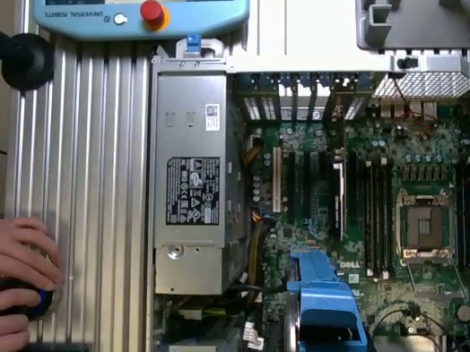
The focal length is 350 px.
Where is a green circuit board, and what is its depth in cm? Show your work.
Pixel: (389, 161)
Edges: (364, 120), (379, 333)
Apparent size = sqrt((379 - 364)^2 + (333 - 120)^2) = 214 px
Physical size: about 28.9 cm
Depth = focal length * physical size / apparent size = 350 * 28.9 / 214 = 47.3 cm
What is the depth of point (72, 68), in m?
0.52
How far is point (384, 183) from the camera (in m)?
0.47
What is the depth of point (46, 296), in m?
0.47
